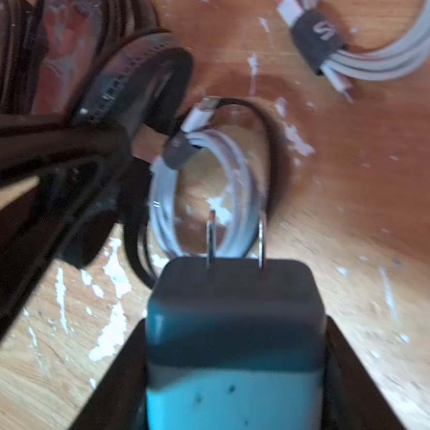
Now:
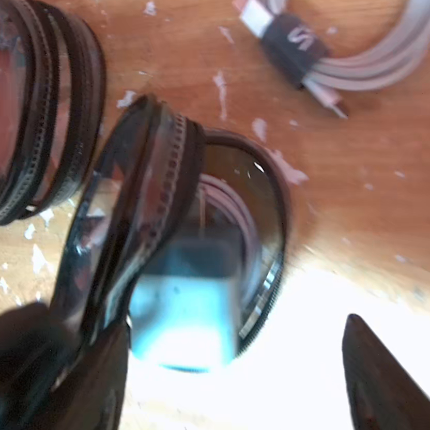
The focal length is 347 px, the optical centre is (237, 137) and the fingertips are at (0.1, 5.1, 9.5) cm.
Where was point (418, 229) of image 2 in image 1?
[404, 207]
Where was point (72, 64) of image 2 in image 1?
[136, 32]
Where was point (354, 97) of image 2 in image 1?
[363, 87]
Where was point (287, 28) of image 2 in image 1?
[313, 21]
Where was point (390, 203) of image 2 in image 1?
[383, 182]
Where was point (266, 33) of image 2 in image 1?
[296, 24]
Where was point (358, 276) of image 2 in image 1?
[347, 241]
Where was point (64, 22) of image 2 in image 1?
out of view
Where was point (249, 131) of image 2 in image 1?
[272, 106]
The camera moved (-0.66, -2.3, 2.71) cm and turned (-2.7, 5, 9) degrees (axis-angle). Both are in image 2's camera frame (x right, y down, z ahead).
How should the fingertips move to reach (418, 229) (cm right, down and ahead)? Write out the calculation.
Match in image 1: (404, 207)
Lens distortion: small
Without the rotation = (404, 207) rotated by (2.7, -5, -9) degrees = (374, 164)
Parallax in y = 164 - 229 = -65 px
Pixels from centre = 164 - 137 = 27 px
Depth = (focal length * move down - pixels from centre * move ahead) / parallax = (347 * (-2.3) - 27 * 2.71) / (-65) = (-798.1 - 73.17) / (-65) = -871.27 / (-65) = 13.4 cm
Right of the camera ≈ 7.0 cm
Down from the camera ≈ 3.3 cm
Offset = (right, down, depth) - fingertips = (7.0, 3.3, 13.4) - (0.1, 5.1, 9.5) = (6.9, -1.8, 3.9) cm
Between the fingers? no
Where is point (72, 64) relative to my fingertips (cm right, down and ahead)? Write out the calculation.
Match in image 1: (136, 32)
Lens distortion: small, but non-square pixels can throw off triangulation
Depth by eye ≈ 16.5 cm
Right of the camera ≈ -7.8 cm
Down from the camera ≈ -3.2 cm
Offset = (right, down, depth) - fingertips = (-7.8, -3.2, 16.5) - (0.1, 5.1, 9.5) = (-7.9, -8.3, 7.0) cm
Between the fingers? no
